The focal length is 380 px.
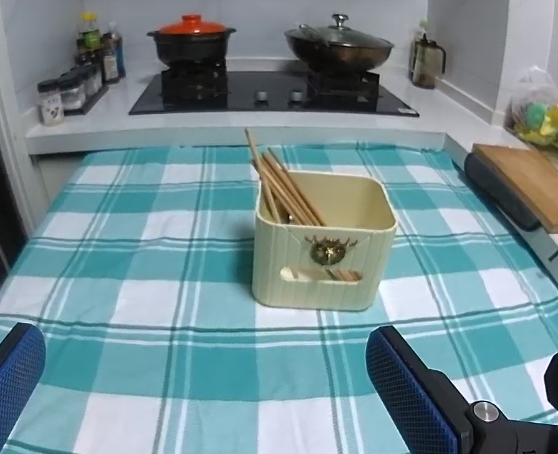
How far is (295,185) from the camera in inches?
19.42

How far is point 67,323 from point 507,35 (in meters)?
1.177

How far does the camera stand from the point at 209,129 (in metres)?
0.806

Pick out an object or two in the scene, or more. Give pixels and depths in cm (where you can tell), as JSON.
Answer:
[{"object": "wooden cutting board", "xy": [541, 186]}, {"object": "stove", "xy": [272, 92]}, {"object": "teal checked tablecloth", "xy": [181, 353], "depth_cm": 39.8}, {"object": "cream square utensil holder", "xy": [322, 257], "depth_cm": 42.1}]

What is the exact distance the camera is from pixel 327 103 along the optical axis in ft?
3.167

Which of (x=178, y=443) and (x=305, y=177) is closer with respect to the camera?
(x=178, y=443)

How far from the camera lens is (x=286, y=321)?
0.452 meters

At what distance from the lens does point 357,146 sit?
2.832ft

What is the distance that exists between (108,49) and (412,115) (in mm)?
944

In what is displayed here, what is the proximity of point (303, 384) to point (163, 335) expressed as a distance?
0.169 m

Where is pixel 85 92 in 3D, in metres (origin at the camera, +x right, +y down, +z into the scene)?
(-0.510, -0.367, 0.901)

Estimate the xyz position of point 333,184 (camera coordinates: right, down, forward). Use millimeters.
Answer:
(73, -56, 512)

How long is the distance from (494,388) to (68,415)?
0.469 m

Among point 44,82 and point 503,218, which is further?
point 44,82

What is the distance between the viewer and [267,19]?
1.193m

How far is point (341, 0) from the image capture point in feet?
3.863

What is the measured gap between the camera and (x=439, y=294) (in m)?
0.502

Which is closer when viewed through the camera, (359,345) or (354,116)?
(359,345)
